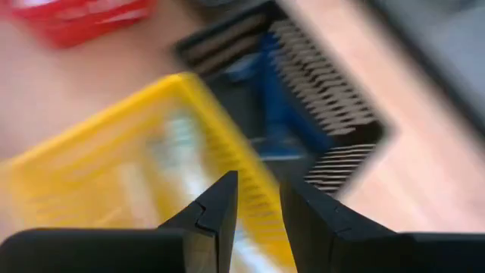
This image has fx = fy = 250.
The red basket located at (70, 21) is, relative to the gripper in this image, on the left.
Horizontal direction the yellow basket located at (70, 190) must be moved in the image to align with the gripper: right.
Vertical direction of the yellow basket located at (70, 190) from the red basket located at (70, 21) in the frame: down
